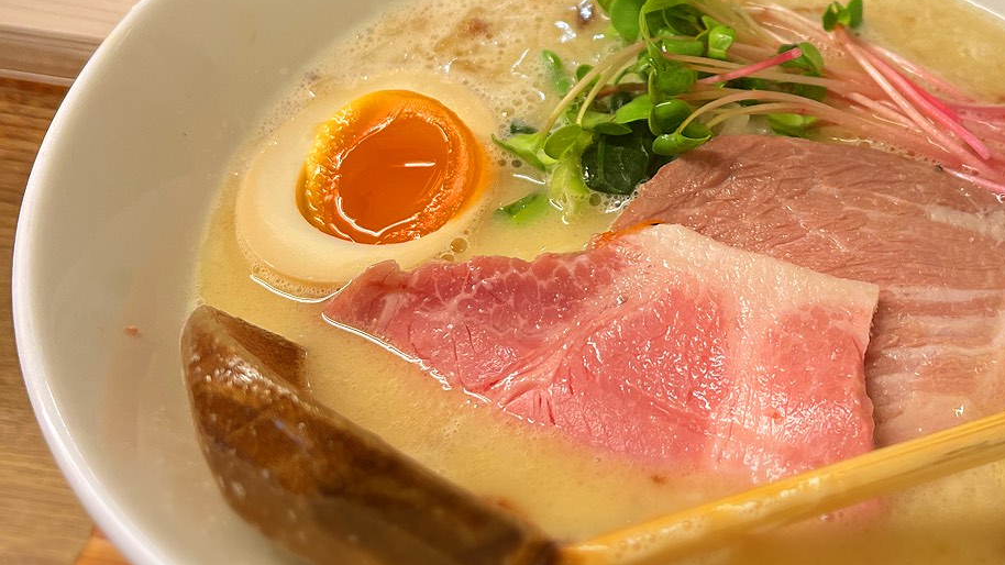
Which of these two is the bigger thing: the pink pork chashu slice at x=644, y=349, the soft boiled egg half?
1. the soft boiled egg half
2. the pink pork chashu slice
2
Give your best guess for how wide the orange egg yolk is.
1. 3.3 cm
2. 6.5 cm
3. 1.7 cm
1
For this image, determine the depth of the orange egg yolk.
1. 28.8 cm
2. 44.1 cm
1
